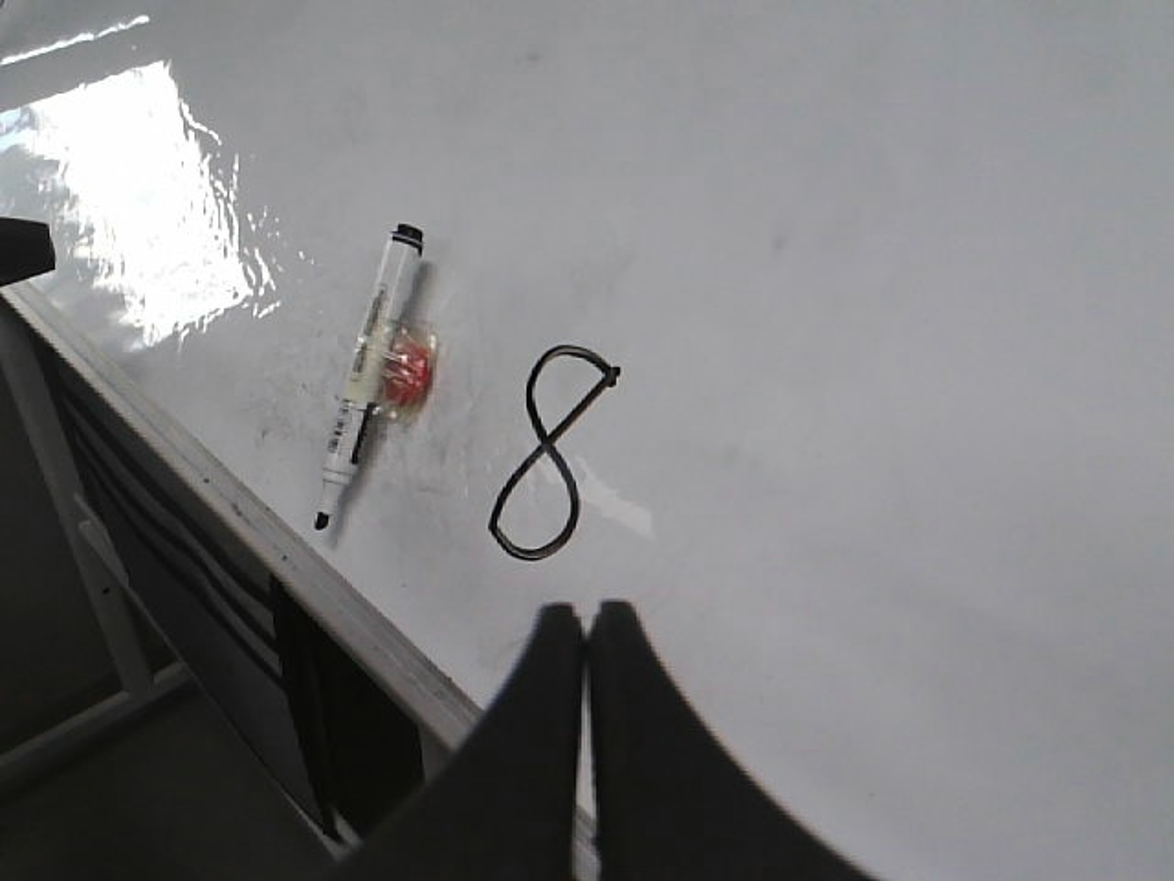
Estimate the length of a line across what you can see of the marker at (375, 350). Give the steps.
Actual size ≈ 14.0 cm
Edges: (326, 526), (411, 226)
Size in pixels = √((411 − 326)² + (526 − 226)²) = 312 px
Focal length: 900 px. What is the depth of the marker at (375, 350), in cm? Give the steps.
Distance = focal length × actual size ÷ size in pixels = 900 × 14.0 ÷ 312 = 40.4 cm
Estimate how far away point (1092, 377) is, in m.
0.258
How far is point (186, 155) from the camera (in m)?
0.550
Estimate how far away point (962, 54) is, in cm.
30.2
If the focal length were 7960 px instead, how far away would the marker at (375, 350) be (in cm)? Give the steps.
Distance = focal length × actual size ÷ size in pixels = 7960 × 14.0 ÷ 312 = 357.2 cm
